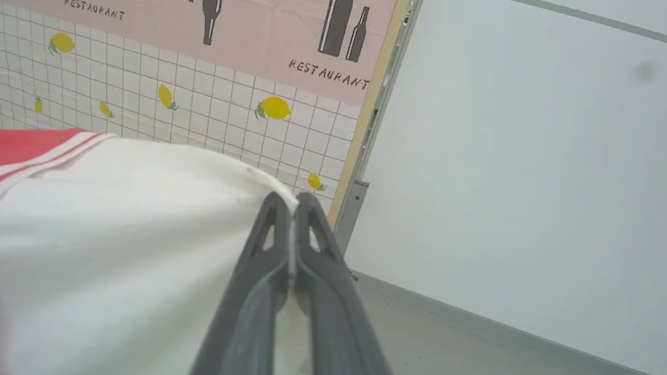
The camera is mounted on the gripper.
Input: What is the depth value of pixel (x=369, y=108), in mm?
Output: approximately 805 mm
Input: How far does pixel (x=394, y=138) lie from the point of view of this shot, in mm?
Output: approximately 1013 mm
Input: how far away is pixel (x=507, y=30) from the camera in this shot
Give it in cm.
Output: approximately 86.8 cm
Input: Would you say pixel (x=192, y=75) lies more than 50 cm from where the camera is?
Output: yes
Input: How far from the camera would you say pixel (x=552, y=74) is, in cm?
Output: approximately 89.0 cm
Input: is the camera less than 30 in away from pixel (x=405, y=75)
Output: no
